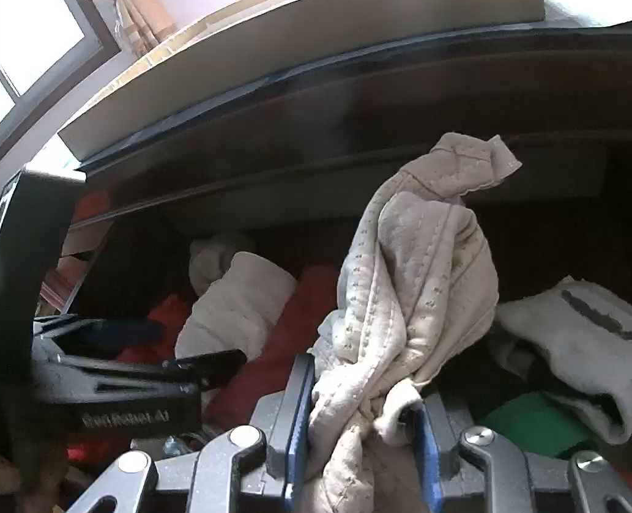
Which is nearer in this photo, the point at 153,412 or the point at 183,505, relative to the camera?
the point at 183,505

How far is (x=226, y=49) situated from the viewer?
0.420ft

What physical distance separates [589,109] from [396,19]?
0.081m

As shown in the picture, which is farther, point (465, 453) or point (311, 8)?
point (311, 8)

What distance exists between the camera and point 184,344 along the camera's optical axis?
0.635ft

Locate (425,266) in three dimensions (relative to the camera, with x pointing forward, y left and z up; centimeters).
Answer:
(9.3, -2.8, -0.2)

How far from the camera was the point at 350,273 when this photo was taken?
10.3 cm

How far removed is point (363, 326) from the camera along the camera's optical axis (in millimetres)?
96

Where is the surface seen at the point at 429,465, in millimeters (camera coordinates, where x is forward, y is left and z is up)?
(70, -24, -46)

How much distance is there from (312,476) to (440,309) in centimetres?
5.3

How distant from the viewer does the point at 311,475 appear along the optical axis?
3.20 inches

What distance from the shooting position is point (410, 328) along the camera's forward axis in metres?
0.091

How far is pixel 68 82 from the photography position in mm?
1286

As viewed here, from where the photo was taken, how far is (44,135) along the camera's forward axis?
56.20 inches

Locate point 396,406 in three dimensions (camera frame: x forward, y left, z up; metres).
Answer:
(0.083, -0.019, -0.035)

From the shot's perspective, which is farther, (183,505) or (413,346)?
(413,346)

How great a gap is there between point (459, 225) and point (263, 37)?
0.316 feet

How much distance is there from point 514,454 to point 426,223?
61mm

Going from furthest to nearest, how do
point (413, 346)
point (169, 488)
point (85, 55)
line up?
point (85, 55)
point (413, 346)
point (169, 488)

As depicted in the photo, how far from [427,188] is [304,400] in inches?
2.71

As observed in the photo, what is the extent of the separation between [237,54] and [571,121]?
134mm

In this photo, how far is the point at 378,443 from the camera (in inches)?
3.38

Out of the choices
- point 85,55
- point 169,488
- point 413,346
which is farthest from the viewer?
point 85,55
